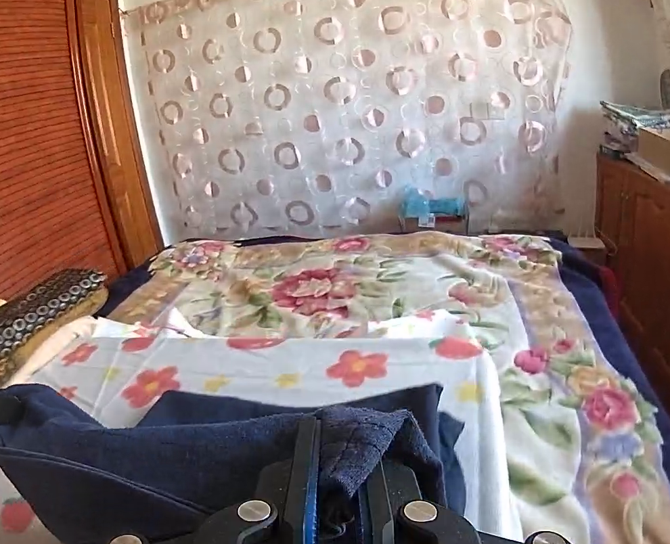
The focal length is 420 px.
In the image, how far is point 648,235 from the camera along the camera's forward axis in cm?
129.3

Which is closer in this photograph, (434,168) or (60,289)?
(60,289)

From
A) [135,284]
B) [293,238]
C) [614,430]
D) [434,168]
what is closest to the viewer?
[614,430]

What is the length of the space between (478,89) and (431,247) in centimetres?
96.1

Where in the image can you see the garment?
(296, 407)

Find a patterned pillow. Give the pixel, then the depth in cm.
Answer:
(19,318), 39.7 cm

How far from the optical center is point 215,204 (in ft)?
7.504

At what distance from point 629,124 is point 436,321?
136.0 centimetres

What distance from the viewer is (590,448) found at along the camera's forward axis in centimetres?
52.0

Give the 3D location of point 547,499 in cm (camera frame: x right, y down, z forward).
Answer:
(28.5, 29.2, 44.3)

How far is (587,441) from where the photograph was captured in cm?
53.3

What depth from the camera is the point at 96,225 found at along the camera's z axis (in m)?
1.283

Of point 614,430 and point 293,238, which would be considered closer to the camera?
point 614,430

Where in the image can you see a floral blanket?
(338, 284)

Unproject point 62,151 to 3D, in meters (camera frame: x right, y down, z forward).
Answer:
(-0.877, -0.420, 1.117)

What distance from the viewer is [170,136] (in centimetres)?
216.4

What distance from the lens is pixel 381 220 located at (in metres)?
2.131

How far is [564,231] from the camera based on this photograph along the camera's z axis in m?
1.925

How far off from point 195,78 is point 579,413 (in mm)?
2231

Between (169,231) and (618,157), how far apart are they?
2473 millimetres
